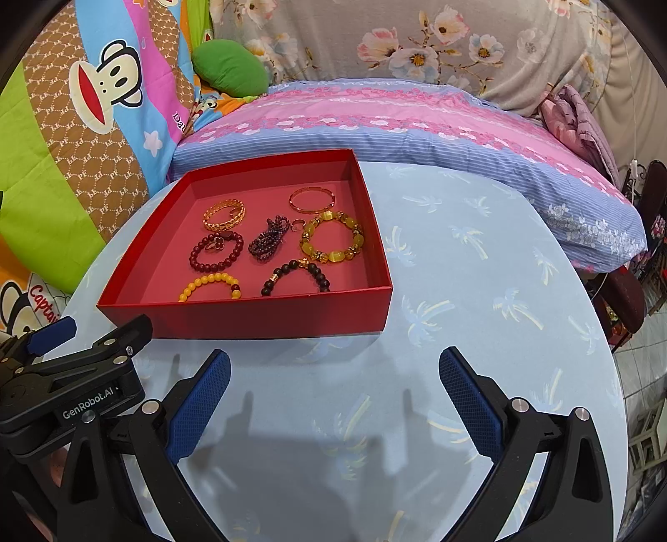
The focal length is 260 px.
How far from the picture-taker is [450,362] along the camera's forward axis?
93 mm

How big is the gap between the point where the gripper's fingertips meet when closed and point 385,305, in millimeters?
46

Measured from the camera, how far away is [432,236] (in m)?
0.253

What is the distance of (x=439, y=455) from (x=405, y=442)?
2.5 cm

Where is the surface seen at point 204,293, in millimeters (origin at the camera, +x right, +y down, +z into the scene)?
(-120, 12, 216)

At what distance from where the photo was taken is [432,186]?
32.3 centimetres

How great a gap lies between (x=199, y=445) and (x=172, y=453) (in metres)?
0.113

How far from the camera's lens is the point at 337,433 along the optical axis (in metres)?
0.140

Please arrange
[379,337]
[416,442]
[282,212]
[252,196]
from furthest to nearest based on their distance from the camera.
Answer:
[252,196] → [282,212] → [379,337] → [416,442]

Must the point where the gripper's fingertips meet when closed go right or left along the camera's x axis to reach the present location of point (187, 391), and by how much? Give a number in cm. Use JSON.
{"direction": "left", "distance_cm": 5.1}

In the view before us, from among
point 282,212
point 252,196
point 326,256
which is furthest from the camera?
point 252,196

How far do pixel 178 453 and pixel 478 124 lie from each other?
78.4 cm

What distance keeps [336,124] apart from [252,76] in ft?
1.969

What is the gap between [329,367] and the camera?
17.0 cm

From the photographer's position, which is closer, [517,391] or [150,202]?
[517,391]

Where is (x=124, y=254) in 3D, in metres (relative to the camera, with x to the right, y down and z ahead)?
(-0.205, -0.025, 0.190)

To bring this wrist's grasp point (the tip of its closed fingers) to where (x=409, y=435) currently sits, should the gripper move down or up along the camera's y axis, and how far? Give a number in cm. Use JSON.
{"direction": "down", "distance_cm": 6.0}

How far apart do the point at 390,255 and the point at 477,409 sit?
0.600 ft

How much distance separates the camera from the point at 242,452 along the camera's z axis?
131 mm

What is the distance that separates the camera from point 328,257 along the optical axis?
0.233 meters

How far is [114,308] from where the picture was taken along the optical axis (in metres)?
0.149

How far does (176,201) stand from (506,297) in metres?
0.393

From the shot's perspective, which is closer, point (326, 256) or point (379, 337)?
point (379, 337)

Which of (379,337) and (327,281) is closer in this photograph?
(379,337)

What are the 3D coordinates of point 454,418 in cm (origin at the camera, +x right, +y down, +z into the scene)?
(7.8, 9.0, 13.8)

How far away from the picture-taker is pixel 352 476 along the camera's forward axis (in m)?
0.121

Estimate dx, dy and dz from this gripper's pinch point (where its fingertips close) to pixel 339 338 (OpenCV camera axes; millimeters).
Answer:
(3, 6, 55)
